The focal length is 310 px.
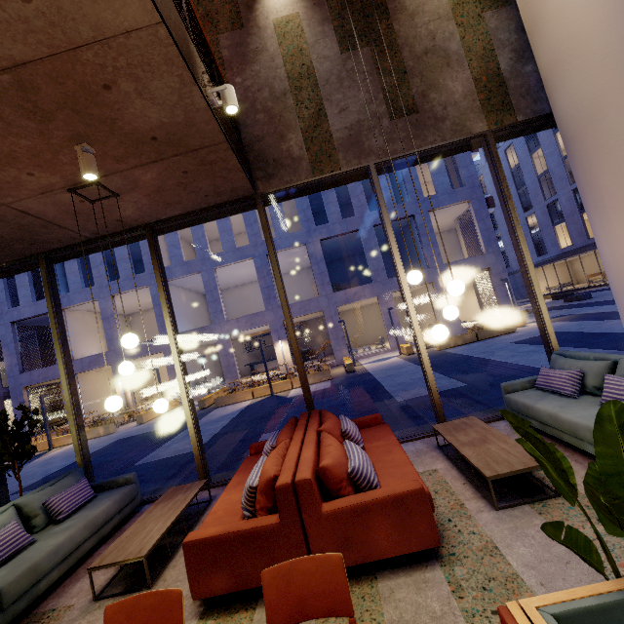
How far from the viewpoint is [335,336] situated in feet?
72.2

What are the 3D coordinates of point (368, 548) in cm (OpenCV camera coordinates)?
(46, 193, 255)

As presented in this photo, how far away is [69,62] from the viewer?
251cm

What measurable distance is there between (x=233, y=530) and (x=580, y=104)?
20.4ft

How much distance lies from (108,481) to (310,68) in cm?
764

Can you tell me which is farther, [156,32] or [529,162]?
[529,162]

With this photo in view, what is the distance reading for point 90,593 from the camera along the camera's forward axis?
323 cm

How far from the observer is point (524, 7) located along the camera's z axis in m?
4.42

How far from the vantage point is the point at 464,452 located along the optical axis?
350 cm

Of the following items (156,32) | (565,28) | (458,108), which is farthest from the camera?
(458,108)

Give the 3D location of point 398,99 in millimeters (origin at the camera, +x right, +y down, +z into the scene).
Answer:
(1468, -3608, 5309)

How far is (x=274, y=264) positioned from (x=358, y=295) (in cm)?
1730

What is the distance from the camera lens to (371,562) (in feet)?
8.82

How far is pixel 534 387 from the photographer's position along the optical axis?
455cm

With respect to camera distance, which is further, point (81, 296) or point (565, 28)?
point (81, 296)

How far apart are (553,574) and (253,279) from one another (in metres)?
28.8

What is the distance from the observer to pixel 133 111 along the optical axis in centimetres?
311

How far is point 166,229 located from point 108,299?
838 inches

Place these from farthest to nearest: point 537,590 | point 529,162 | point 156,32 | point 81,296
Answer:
1. point 529,162
2. point 81,296
3. point 156,32
4. point 537,590

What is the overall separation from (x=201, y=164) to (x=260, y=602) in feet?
15.7

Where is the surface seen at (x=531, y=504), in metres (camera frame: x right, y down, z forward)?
(2.04, 1.78, 2.89)

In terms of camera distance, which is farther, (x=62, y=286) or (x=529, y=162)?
(x=529, y=162)

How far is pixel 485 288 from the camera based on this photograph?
25.5m
